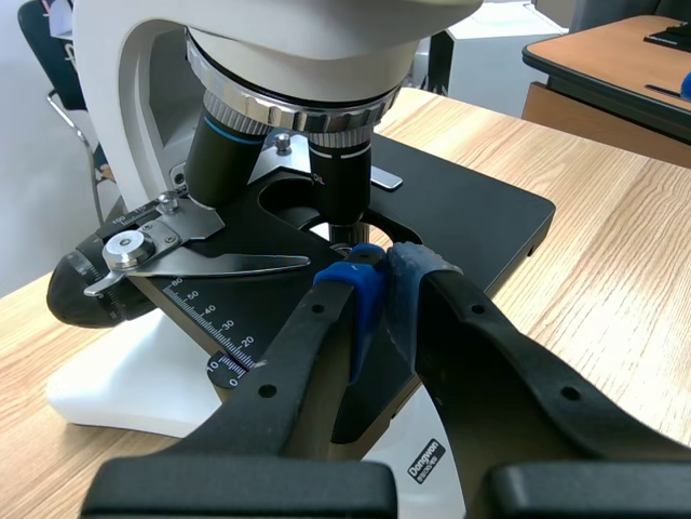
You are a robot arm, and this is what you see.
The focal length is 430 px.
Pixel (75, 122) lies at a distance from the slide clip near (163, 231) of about 106.7 centimeters.
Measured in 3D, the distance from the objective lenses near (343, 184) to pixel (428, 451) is 15.8 centimeters.
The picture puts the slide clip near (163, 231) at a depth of 16.9 centimeters.
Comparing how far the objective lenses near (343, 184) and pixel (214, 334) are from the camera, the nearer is pixel (214, 334).
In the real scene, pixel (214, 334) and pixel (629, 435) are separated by 11.2 centimeters, point to point.
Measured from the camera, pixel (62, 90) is 101.4 centimeters away.
